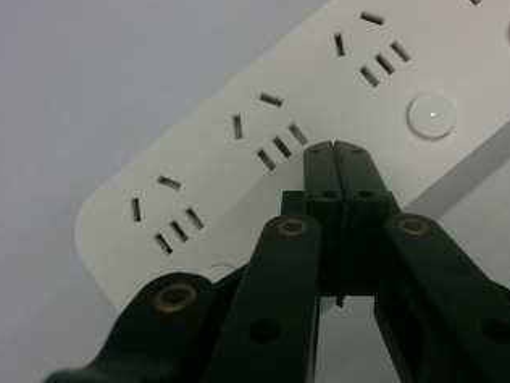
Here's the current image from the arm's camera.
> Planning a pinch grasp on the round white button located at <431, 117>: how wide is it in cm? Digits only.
1.5
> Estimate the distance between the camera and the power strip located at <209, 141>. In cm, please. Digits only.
11.2
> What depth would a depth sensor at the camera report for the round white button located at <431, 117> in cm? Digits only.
10.7
